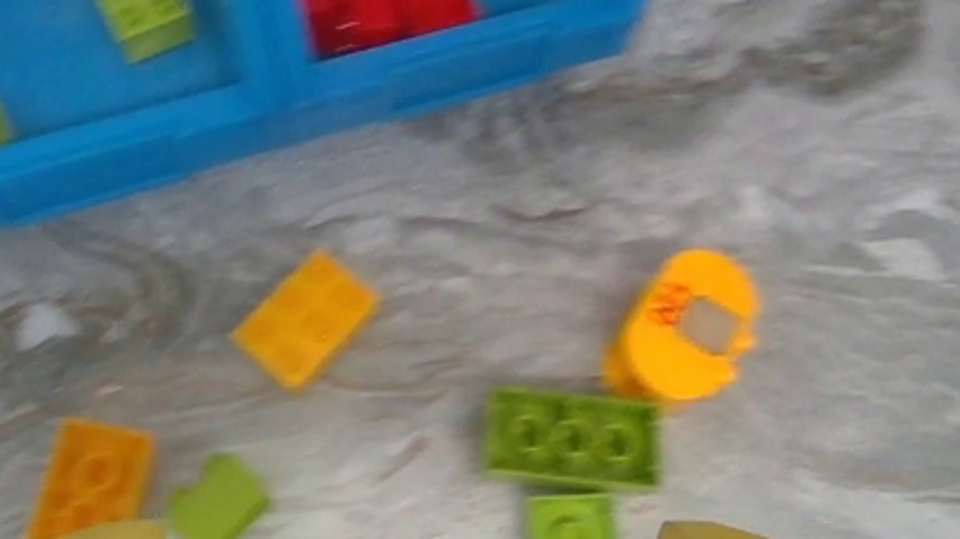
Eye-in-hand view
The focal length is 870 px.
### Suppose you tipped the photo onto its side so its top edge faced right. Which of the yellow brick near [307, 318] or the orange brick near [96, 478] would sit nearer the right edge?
the yellow brick

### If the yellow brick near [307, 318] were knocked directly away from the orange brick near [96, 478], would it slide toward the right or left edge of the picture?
right

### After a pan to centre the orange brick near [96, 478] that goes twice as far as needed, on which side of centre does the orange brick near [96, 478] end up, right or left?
right

